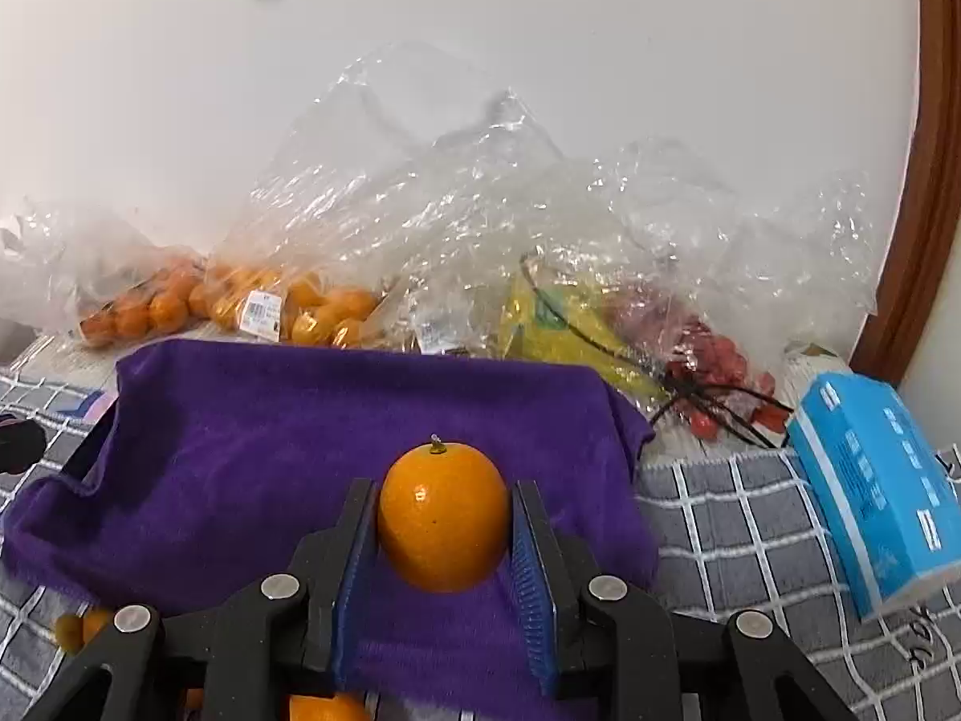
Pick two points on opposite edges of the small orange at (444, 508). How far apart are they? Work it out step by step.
Actual size: about 3.5 cm
Opposite edges: (439, 592), (449, 442)
Size in the image = sqrt((449 - 439)^2 + (592 - 442)^2) = 150 px
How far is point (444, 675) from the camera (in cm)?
16.9
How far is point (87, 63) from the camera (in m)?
0.37
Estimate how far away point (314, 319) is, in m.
0.38
